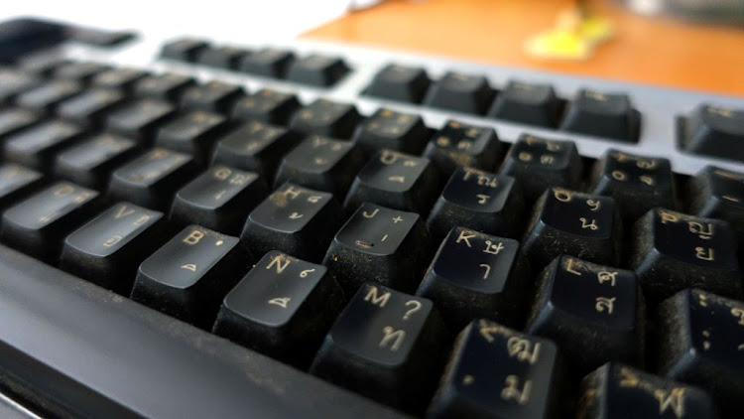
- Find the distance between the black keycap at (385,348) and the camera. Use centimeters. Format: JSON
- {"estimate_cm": 9.3}
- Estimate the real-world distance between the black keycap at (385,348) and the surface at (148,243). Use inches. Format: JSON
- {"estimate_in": 2.1}
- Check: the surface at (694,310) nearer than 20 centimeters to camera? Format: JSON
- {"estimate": true}
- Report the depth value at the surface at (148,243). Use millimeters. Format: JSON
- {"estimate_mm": 118}
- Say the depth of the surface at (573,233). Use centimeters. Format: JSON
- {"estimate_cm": 11.1}
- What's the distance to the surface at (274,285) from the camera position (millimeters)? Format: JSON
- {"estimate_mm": 104}
